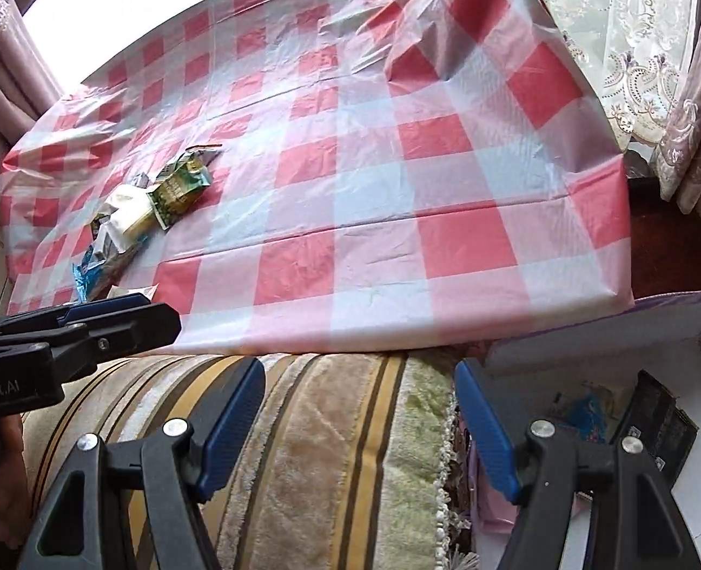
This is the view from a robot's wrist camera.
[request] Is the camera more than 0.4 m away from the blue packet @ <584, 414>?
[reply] no
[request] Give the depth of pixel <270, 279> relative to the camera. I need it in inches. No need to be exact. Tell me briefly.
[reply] From the lens, pixel <270, 279> is about 9 in away.
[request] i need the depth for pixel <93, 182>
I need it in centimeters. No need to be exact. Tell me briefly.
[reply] Seen from the camera, pixel <93, 182> lies at a depth of 45 cm.
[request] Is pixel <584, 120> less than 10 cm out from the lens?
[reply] no
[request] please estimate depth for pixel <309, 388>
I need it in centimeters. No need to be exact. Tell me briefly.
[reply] The range from the camera to pixel <309, 388> is 15 cm.
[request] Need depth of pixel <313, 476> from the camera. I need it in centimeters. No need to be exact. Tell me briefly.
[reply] From the lens, pixel <313, 476> is about 11 cm away.
